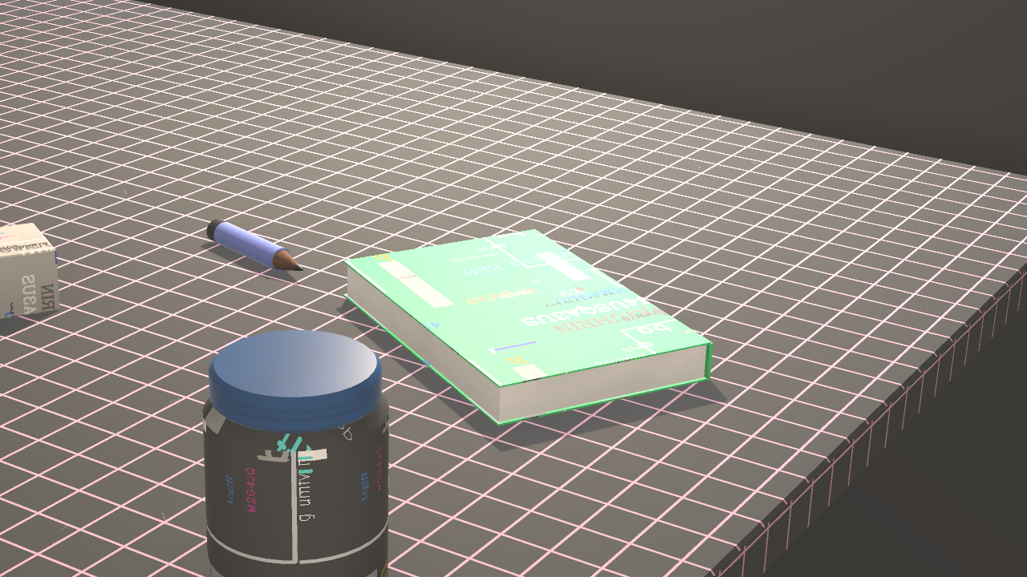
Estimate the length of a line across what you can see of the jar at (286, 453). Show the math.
True size ≈ 7.0 cm
Opposite edges: (204, 453), (388, 453)
Size in pixels = 388 - 204 = 184 px
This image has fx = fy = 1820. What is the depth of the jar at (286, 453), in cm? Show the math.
Distance from the camera = focal length · true size / size in pixels = 1820 · 7.0 / 184 = 69.2 cm
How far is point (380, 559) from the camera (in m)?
0.72
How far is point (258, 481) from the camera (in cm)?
68.2
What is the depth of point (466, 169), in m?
1.25
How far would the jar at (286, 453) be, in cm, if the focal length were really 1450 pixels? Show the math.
Distance from the camera = focal length · true size / size in pixels = 1450 · 7.0 / 184 = 55.2 cm
